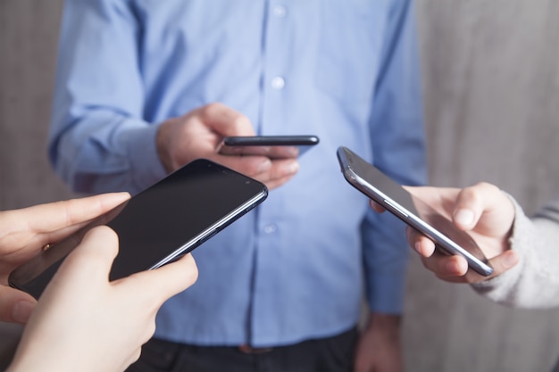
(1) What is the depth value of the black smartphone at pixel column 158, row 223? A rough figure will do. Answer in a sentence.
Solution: It's about 0.34 m away.
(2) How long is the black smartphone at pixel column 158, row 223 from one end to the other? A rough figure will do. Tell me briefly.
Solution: Somewhere around 0.14 m.
